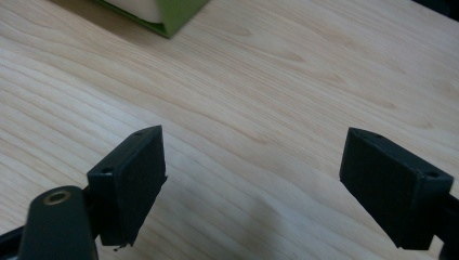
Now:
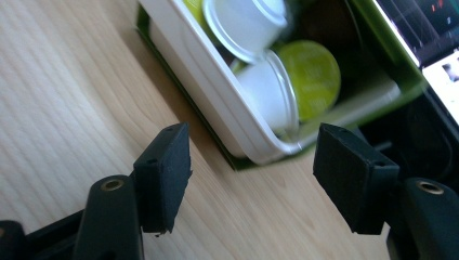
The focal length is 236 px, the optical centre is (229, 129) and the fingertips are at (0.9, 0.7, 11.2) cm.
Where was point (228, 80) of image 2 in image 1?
out of view
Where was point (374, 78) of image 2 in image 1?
out of view
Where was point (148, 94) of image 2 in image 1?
[41, 9]
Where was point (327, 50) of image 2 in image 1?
out of view
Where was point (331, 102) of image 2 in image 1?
out of view
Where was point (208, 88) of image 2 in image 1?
out of view
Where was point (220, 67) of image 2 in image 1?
out of view
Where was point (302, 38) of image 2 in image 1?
out of view
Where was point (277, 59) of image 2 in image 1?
out of view
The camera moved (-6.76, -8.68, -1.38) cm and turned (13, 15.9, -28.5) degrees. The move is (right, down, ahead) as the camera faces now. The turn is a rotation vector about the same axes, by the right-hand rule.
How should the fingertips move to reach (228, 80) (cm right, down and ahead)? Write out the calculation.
Same point in image 1: out of view, so can't triangulate
Estimated depth ≈ 12.0 cm
Right of the camera = (x - centre x) · depth / focal length = (228 - 229) · 12.0 / 236 = -0.1 cm
Down from the camera = (y - centre y) · depth / focal length = (80 - 129) · 12.0 / 236 = -2.5 cm
Offset = (right, down, depth) - fingertips = (-0.1, -2.5, 12.0) - (0.9, 0.7, 11.2) = (-1.0, -3.2, 0.8) cm
Between the fingers? no
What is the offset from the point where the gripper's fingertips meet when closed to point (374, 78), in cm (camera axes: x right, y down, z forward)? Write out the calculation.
Same point in image 1: out of view, so can't triangulate
Estimated depth ≈ 12.9 cm
Right of the camera = (x - centre x) · depth / focal length = (374 - 229) · 12.9 / 236 = 7.9 cm
Down from the camera = (y - centre y) · depth / focal length = (78 - 129) · 12.9 / 236 = -2.8 cm
Offset = (right, down, depth) - fingertips = (7.9, -2.8, 12.9) - (0.9, 0.7, 11.2) = (7.0, -3.5, 1.7) cm
Between the fingers? no
